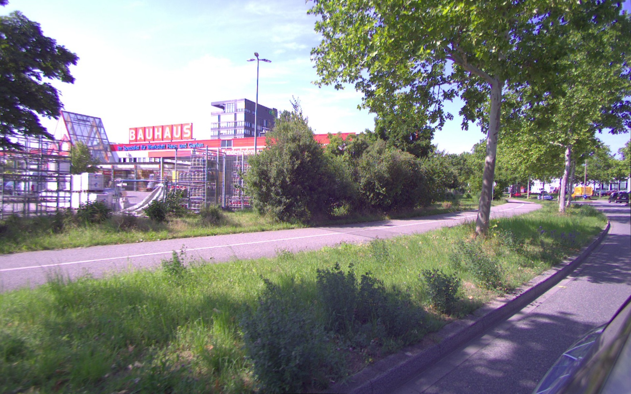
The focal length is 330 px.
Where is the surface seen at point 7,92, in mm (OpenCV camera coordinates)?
(-9291, -2976, 9965)

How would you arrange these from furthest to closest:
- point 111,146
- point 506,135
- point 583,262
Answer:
point 111,146 > point 506,135 > point 583,262

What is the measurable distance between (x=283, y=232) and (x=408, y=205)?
33.8 ft

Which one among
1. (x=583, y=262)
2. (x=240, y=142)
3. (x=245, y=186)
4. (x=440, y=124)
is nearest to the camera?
(x=583, y=262)

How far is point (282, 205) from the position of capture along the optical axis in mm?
12505

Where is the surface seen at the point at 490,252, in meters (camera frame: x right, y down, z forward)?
(4.05, 1.29, 7.39)

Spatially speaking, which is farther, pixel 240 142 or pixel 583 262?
pixel 240 142

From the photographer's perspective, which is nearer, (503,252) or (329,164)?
(503,252)

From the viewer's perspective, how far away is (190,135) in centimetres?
5818

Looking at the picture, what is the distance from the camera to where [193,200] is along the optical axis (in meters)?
19.8

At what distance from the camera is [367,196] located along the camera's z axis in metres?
16.7

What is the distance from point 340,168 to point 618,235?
36.1ft

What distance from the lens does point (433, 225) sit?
1338cm

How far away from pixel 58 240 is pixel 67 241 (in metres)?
0.24

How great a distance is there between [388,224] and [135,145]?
2532 inches

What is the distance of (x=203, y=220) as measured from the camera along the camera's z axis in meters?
11.3

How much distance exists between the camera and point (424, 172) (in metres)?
20.2

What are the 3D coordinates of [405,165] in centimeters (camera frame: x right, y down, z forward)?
(515, -147, 1795)

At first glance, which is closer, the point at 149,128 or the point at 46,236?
the point at 46,236

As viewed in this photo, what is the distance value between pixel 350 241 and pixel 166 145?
59854 mm

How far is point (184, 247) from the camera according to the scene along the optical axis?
25.8 feet

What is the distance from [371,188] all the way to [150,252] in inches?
474

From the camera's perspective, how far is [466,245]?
311 inches
